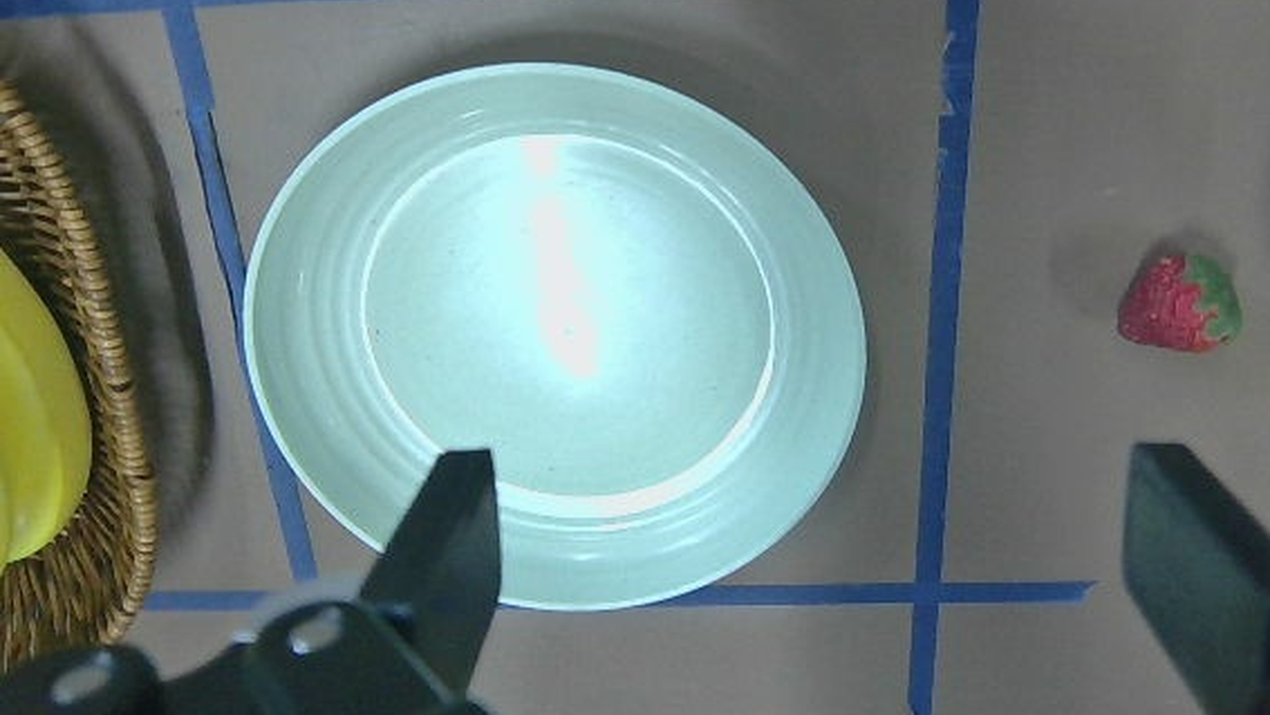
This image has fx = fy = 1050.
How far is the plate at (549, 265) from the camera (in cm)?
32.7
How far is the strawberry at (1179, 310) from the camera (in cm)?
32.4
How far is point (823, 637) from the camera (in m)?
0.41
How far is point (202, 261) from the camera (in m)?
0.35
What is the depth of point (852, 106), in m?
0.32
